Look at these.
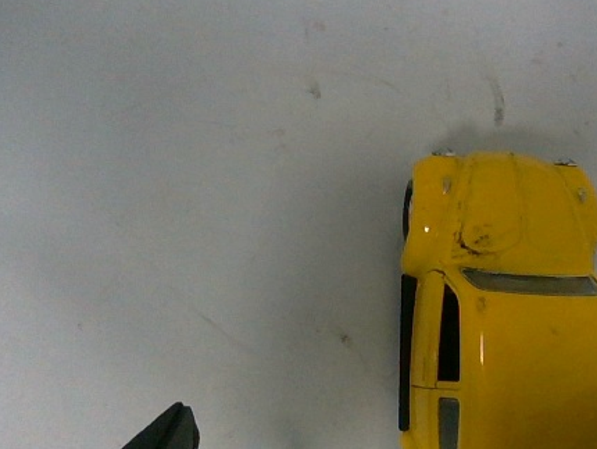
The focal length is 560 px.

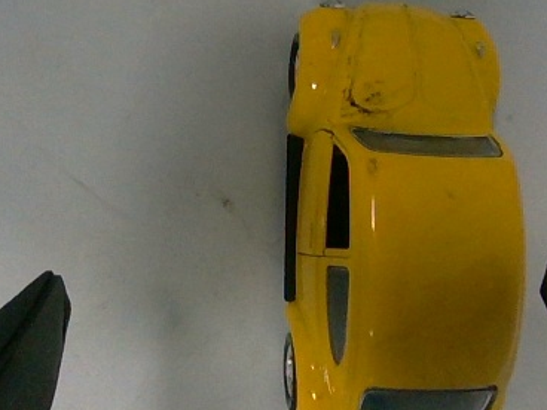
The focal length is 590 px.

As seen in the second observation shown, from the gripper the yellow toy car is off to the right.
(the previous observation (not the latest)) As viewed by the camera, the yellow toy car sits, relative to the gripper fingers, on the right.
